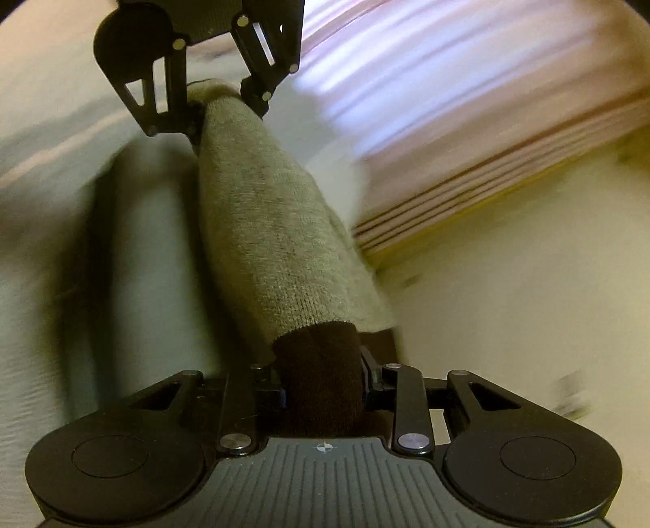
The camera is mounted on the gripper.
Input: Can you measure the point at (371, 66) to the point at (423, 102), in m? Roughly is fine. Answer in a sentence.
Output: From the point at (371, 66) to the point at (423, 102) it is 0.4 meters.
Input: Give me the depth of the point at (371, 66). In m, please. Roughly is fine. Answer in a sentence.
Output: The range from the camera to the point at (371, 66) is 1.4 meters.
Input: Give me the depth of the point at (306, 45). In m, please. Roughly is fine. Answer in a sentence.
Output: The distance between the lens and the point at (306, 45) is 1.4 meters.
Input: Order the point at (103, 105) and the point at (423, 102) by distance to the camera: which is closest? Answer in a sentence.
Output: Of the point at (423, 102) and the point at (103, 105), the one nearer the lens is the point at (103, 105).
Input: How far would I have to move to get from the point at (421, 406) to the point at (383, 122) in a straight line, in m? Roughly is fine. Answer in a sentence.
Output: From the point at (421, 406) to the point at (383, 122) it is 1.9 meters.
